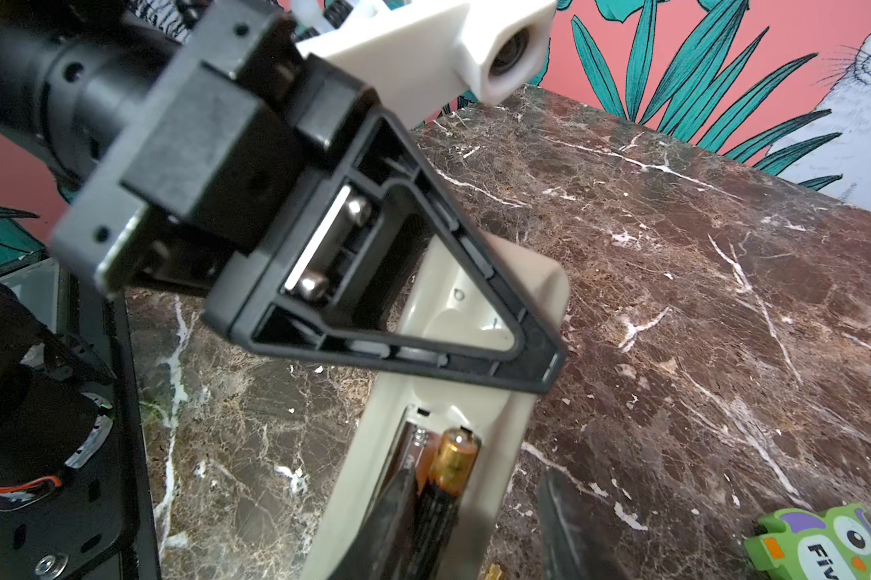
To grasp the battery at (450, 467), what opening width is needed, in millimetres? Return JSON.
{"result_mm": 11}
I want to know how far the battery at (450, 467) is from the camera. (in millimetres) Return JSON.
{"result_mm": 92}
